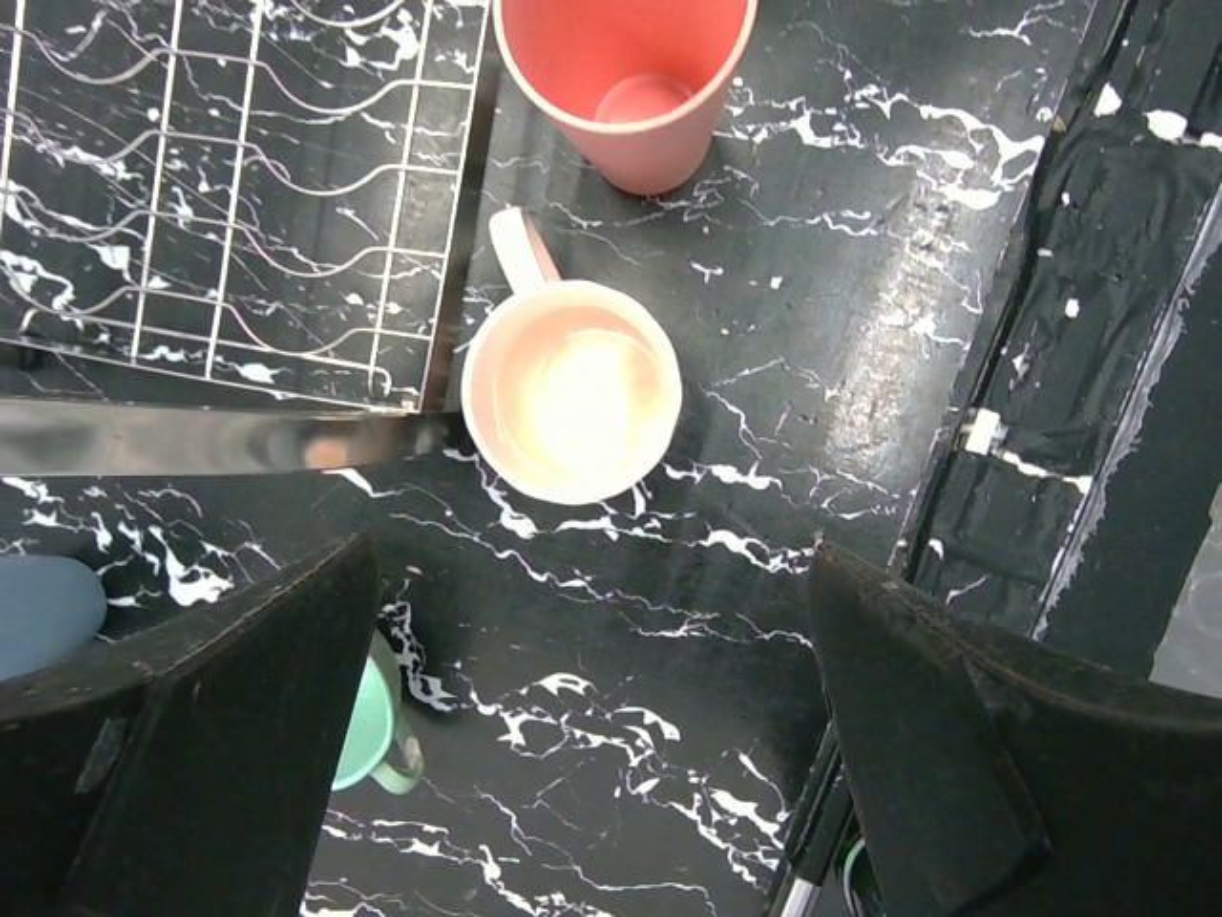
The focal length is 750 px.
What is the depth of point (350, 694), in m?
0.132
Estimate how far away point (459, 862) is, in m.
0.413
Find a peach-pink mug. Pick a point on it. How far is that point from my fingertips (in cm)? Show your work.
Where the fingertips would meet: pixel (588, 559), depth ≈ 14.9 cm
Peach-pink mug: pixel (573, 392), depth ≈ 38.3 cm
Forward = object depth − fingertip depth = 38.3 − 14.9 = 23.4 cm
Right of the fingertips ≈ -1.0 cm
Down from the fingertips ≈ -5.5 cm
Distance = √(forward² + right² + down²) = √(23.4² + (-1.0)² + (-5.5)²) = 24.1 cm
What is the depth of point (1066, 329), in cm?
35.3
